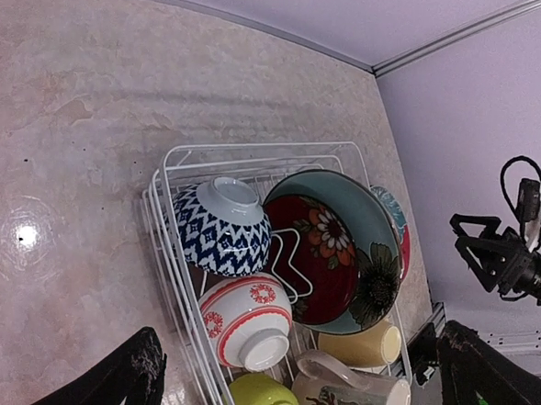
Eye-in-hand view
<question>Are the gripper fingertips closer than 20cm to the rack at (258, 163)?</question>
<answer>Nope.</answer>
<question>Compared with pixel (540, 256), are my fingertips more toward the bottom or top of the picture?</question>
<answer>Bottom.</answer>
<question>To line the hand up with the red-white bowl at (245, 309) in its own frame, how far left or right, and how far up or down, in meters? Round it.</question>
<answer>Left by 0.04m, down by 0.13m.</answer>
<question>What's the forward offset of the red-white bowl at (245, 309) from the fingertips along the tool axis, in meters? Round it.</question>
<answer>Approximately 0.13m.</answer>
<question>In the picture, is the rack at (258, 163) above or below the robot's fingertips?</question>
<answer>Above.</answer>
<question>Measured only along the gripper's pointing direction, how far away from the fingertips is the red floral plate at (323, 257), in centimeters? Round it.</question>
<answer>Approximately 22cm.</answer>
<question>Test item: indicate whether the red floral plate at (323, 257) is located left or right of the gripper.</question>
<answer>Right.</answer>
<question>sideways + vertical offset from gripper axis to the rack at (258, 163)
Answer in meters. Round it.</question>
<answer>Left by 0.05m, down by 0.09m.</answer>
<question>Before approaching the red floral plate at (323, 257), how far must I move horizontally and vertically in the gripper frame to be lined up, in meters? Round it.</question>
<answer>Right by 0.03m, down by 0.14m.</answer>
